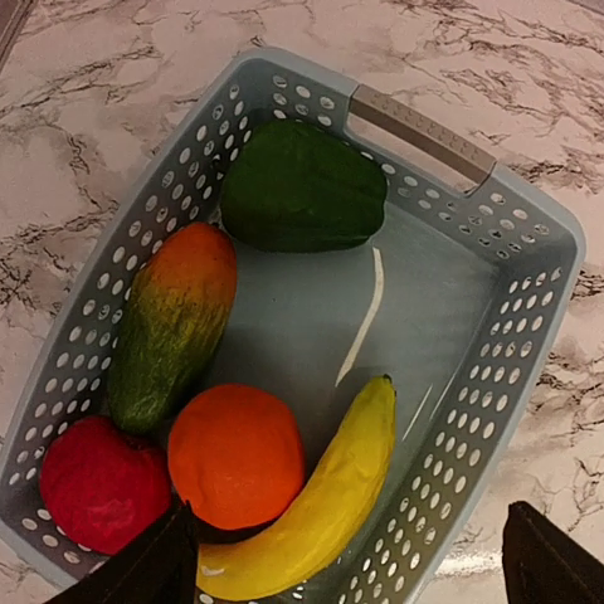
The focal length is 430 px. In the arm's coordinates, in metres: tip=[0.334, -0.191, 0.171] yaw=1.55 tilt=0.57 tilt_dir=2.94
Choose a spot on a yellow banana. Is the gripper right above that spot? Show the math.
Yellow banana: pixel (318, 505)
Going straight down, the gripper lands at: (325, 449)
Offset right in the picture ≈ -0.004 m
Offset up in the picture ≈ -0.026 m
Picture right, in the arm's axes = (cos(yaw), sin(yaw)) = (cos(1.55), sin(1.55)) = (0.021, 1.000)
Picture up, in the arm's axes = (-sin(yaw), cos(yaw)) = (-1.000, 0.021)
Move = offset right × picture right + offset up × picture up = -0.004 × (0.021, 1.000) + (-0.026) × (-1.000, 0.021) = (0.026, -0.005) m
Goal = tip + move = (0.334, -0.191) + (0.026, -0.005) = (0.360, -0.196) m
Distance to move = √(0.026² + (-0.005)²) = 0.026 m
Lined up (within 0.02 m)? 0.026 ≥ 0.02, so no
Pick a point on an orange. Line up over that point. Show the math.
Orange: pixel (234, 457)
Going straight down, the gripper lands at: (325, 449)
Offset right in the picture ≈ -0.043 m
Offset up in the picture ≈ -0.001 m
Picture right, in the arm's axes = (cos(yaw), sin(yaw)) = (cos(1.55), sin(1.55)) = (0.021, 1.000)
Picture up, in the arm's axes = (-sin(yaw), cos(yaw)) = (-1.000, 0.021)
Move = offset right × picture right + offset up × picture up = -0.043 × (0.021, 1.000) + (-0.001) × (-1.000, 0.021) = (0.000, -0.043) m
Goal = tip + move = (0.334, -0.191) + (0.000, -0.043) = (0.334, -0.234) m
Distance to move = √(0.000² + (-0.043)²) = 0.043 m
Lined up before moving (within 0.02 m)? 0.043 ≥ 0.02, so no
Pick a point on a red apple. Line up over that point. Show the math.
Red apple: pixel (102, 483)
Going straight down, the gripper lands at: (325, 449)
Offset right in the picture ≈ -0.112 m
Offset up in the picture ≈ -0.018 m
Picture right, in the arm's axes = (cos(yaw), sin(yaw)) = (cos(1.55), sin(1.55)) = (0.021, 1.000)
Picture up, in the arm's axes = (-sin(yaw), cos(yaw)) = (-1.000, 0.021)
Move = offset right × picture right + offset up × picture up = -0.112 × (0.021, 1.000) + (-0.018) × (-1.000, 0.021) = (0.016, -0.112) m
Goal = tip + move = (0.334, -0.191) + (0.016, -0.112) = (0.350, -0.303) m
Distance to move = √(0.016² + (-0.112)²) = 0.113 m
Lined up before moving (within 0.02 m)? 0.113 ≥ 0.02, so no
